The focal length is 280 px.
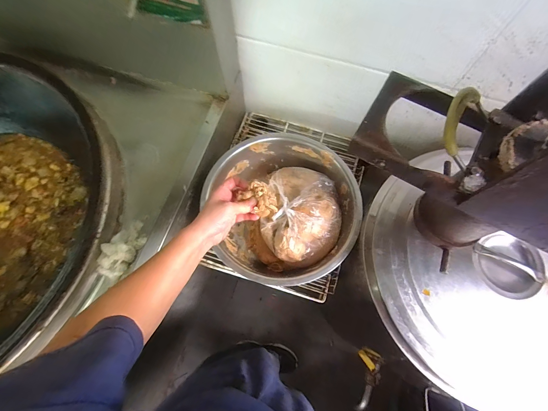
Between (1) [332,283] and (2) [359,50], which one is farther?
(1) [332,283]

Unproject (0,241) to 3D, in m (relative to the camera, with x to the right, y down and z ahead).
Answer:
(-0.703, 0.094, 0.708)

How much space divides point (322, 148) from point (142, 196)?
465 mm

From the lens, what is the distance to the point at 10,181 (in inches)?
30.60

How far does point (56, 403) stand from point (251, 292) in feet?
3.895

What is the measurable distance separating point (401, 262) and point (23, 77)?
957 mm

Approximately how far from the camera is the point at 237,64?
710mm

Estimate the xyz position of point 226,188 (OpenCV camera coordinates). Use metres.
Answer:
(-0.085, -0.030, 0.495)

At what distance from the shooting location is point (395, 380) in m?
1.049

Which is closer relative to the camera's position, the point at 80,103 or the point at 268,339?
the point at 80,103

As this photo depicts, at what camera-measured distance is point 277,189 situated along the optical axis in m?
0.674

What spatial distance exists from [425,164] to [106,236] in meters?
0.729

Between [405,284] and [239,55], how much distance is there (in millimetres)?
647

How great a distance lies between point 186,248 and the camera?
42.8 cm

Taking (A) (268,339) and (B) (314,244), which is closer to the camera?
(B) (314,244)

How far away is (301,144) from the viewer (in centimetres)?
71.9

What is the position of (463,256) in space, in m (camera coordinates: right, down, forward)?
(0.376, 0.101, 0.547)

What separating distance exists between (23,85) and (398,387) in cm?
151.8

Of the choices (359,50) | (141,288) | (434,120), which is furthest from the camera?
(434,120)

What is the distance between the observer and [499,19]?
0.456 m

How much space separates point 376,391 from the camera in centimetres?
108.1

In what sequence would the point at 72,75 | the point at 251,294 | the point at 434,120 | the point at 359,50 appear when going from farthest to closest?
the point at 251,294
the point at 72,75
the point at 434,120
the point at 359,50

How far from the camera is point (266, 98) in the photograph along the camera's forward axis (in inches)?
32.17
